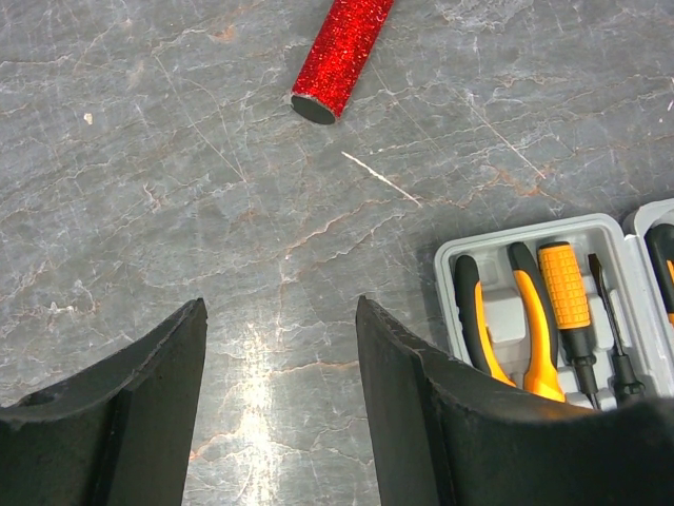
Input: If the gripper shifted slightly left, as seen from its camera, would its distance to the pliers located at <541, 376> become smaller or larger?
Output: larger
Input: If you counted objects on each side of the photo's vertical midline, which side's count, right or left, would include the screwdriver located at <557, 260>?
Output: right
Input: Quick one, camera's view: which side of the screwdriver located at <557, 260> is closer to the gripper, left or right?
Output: left
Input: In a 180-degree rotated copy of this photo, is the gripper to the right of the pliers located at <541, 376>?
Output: yes
